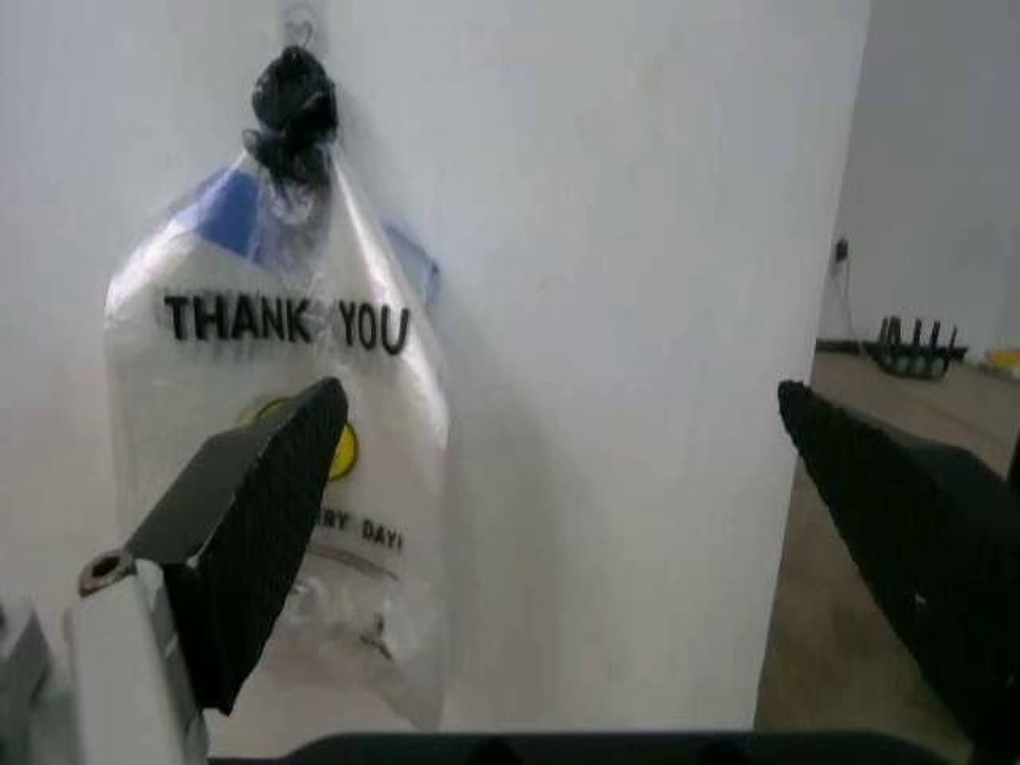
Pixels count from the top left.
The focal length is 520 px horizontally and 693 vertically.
Find the true width of the black knot @ (295, 96). Give it in cm.
6.7 centimetres.

What's the z-distance of the bag @ (266, 287) from the camera, in cm?
46.3 centimetres.

